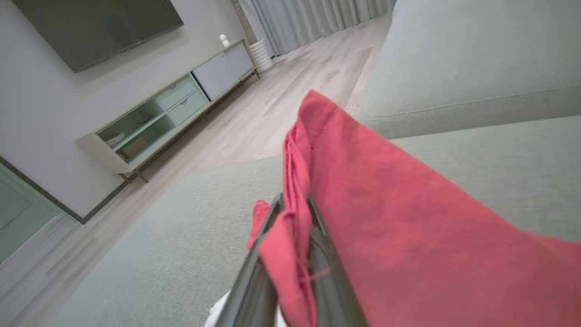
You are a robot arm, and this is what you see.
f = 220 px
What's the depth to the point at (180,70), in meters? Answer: 2.30 metres
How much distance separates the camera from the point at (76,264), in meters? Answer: 1.30 metres
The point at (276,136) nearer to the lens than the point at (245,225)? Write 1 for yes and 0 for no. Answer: 0
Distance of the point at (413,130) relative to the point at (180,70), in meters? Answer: 2.57 metres
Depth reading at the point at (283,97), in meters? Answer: 1.88 metres
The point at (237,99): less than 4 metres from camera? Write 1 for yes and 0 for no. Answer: 1
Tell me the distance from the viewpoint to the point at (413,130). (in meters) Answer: 0.40 metres
